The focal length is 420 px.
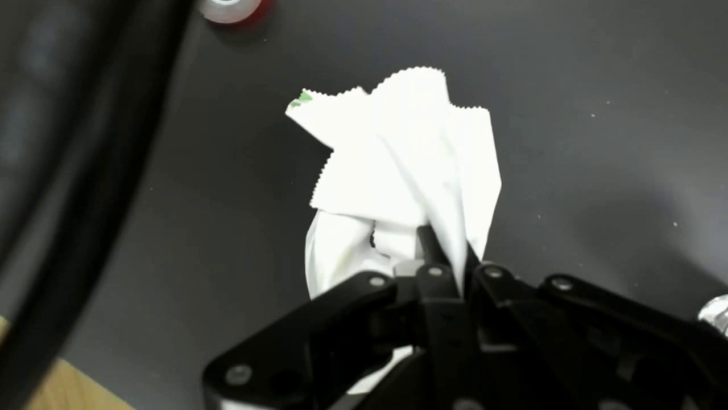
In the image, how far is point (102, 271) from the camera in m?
0.36

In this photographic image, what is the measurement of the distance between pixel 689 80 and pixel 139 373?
52.3 centimetres

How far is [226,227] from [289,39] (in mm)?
156

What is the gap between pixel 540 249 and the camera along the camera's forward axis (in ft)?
1.14

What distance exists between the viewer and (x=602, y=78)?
30.0 centimetres

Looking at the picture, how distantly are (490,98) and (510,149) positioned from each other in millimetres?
42

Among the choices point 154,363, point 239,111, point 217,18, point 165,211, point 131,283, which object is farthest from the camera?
point 154,363

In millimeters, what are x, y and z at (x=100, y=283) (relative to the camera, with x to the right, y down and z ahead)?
(-230, 66, 362)

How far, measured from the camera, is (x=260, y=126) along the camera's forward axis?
12.31 inches

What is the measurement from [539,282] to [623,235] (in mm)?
77

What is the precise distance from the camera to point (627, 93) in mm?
304

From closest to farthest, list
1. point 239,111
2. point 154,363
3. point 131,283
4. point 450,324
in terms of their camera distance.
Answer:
point 450,324 → point 239,111 → point 131,283 → point 154,363

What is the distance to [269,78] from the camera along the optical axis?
0.987 ft

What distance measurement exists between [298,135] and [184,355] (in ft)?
0.78

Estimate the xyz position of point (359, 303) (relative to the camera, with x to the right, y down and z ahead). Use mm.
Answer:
(-2, 25, 110)

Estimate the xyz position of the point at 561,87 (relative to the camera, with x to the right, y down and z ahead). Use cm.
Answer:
(14.1, -8.7, 30.2)

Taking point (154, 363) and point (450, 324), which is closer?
point (450, 324)

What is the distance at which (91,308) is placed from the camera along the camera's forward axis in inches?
14.62

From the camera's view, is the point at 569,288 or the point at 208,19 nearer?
the point at 569,288

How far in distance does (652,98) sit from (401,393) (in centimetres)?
32.2

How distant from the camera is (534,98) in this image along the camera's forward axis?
30.5 cm

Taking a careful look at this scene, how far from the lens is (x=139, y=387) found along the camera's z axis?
40.4 cm
